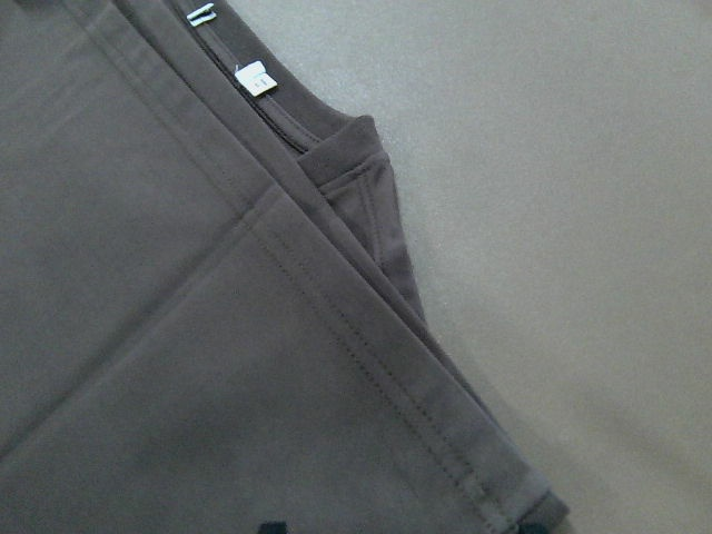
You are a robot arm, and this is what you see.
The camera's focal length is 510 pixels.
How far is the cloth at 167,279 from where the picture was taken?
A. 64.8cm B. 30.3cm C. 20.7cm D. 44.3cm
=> C.
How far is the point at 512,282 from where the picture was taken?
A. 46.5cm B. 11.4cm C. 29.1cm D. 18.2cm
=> D.
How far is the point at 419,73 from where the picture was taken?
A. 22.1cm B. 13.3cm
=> A.
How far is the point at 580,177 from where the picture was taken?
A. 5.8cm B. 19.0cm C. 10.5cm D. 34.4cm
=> B.
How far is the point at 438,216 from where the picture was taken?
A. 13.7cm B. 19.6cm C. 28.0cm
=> B.
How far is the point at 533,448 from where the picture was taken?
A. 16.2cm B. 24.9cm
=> A.
